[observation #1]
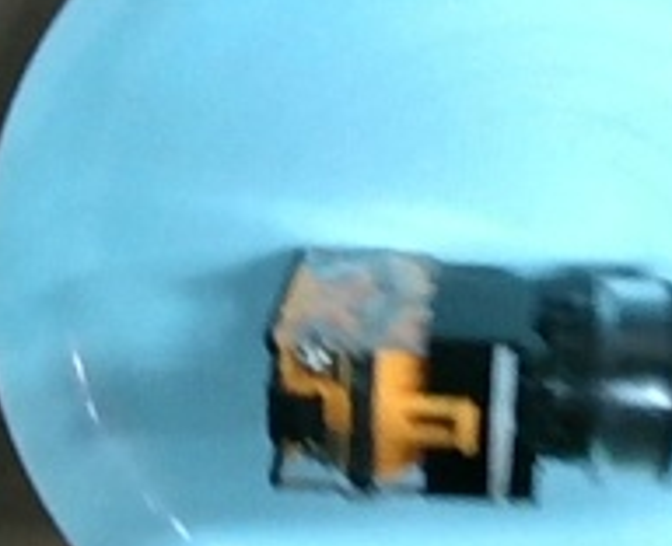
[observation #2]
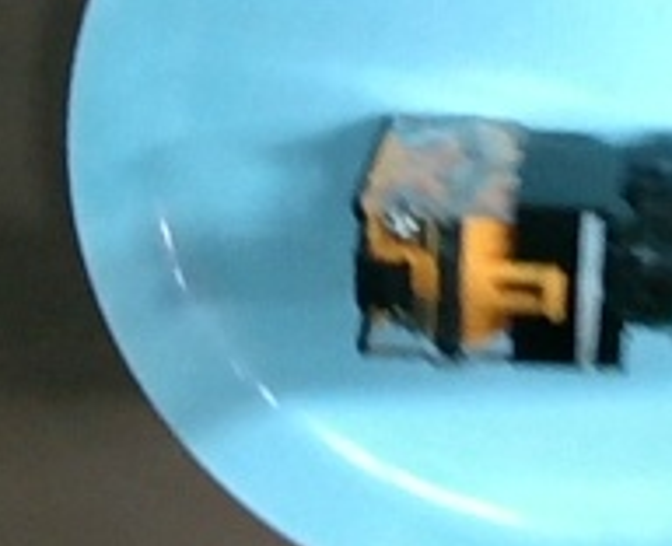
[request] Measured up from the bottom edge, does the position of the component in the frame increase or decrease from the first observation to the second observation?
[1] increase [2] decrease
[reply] 1
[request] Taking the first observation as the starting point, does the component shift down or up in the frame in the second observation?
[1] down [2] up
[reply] 2
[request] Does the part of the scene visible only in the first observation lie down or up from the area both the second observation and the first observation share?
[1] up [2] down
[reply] 1
